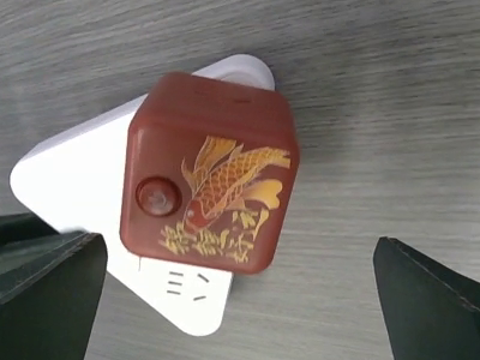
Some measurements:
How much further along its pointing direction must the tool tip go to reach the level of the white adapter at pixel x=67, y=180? 0.065 meters more.
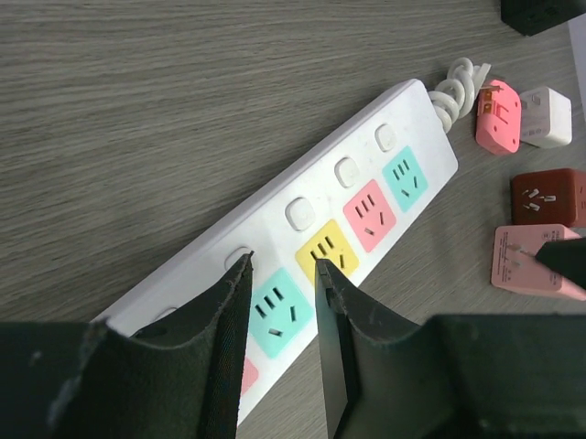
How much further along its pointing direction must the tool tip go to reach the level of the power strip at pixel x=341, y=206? 0.056 meters more.
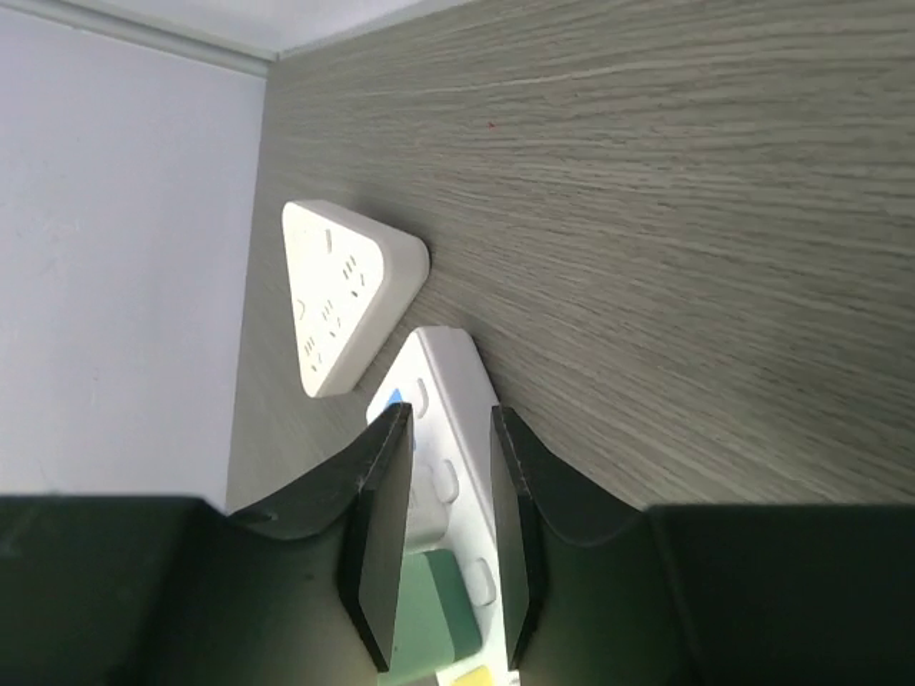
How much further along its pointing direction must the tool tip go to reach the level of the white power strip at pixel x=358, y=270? 0.146 meters more.
